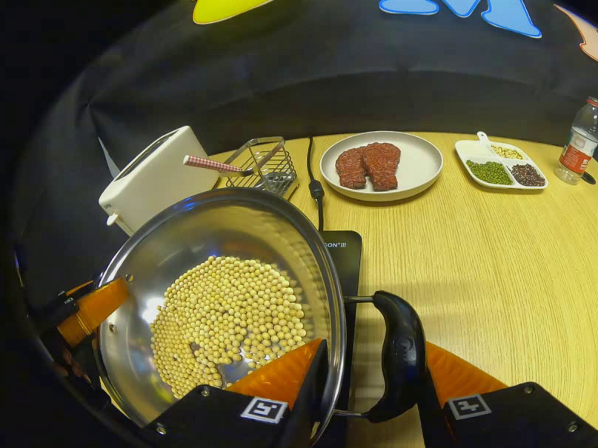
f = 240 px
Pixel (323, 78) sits 0.40 metres from the camera.
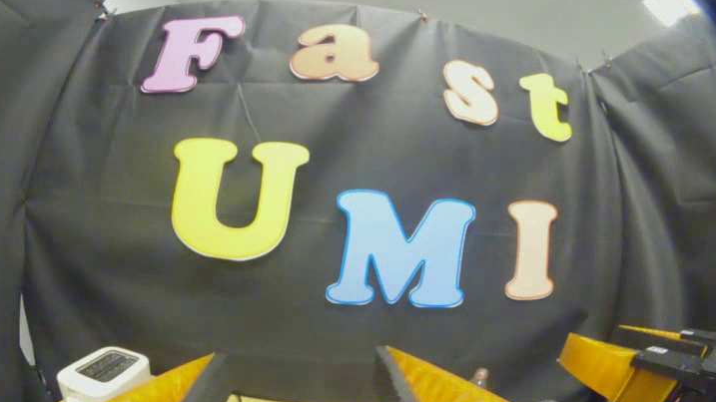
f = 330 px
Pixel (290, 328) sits 0.73 metres from the camera.
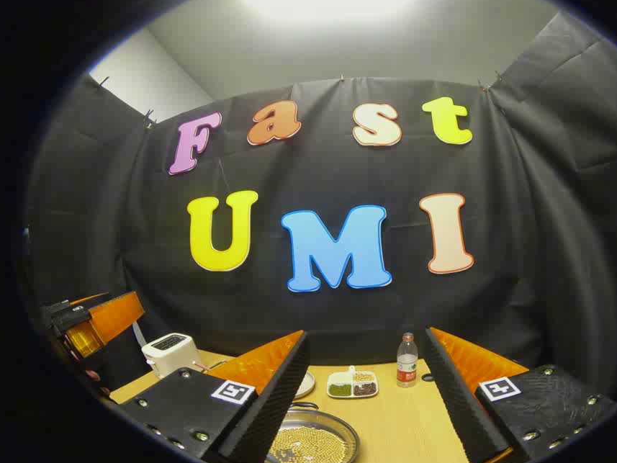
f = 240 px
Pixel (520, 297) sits 0.55 metres from the camera.
